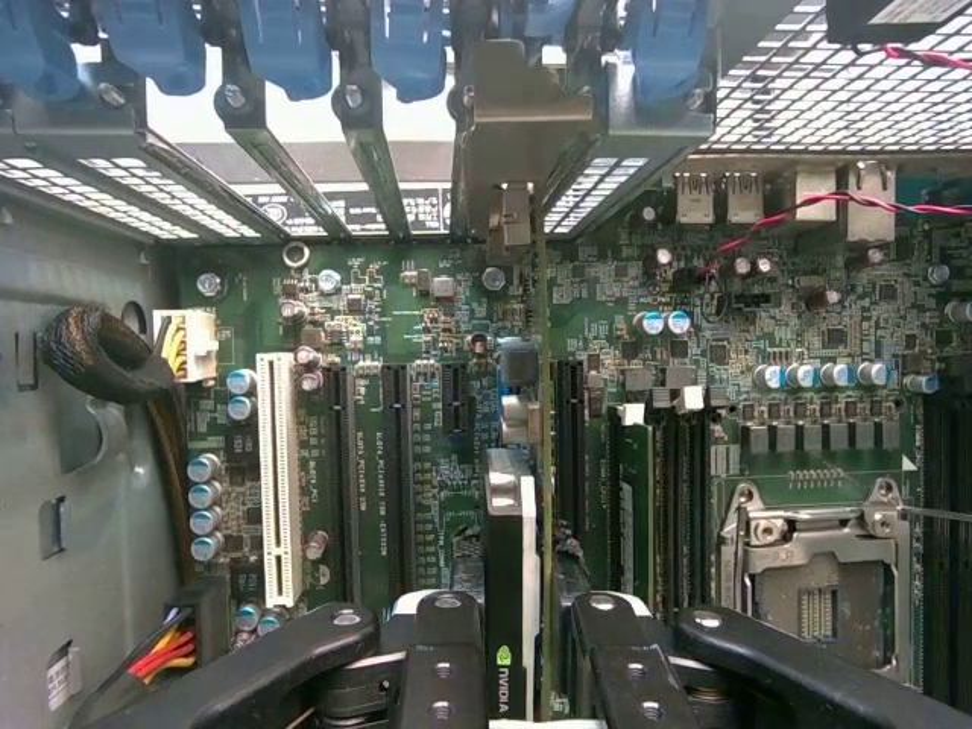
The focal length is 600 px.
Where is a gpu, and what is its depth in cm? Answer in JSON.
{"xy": [515, 545], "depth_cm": 12.6}
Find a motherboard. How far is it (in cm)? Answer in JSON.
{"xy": [378, 304], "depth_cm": 21.3}
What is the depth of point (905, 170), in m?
0.20
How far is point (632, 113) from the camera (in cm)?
10.8
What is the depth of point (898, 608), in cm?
22.8
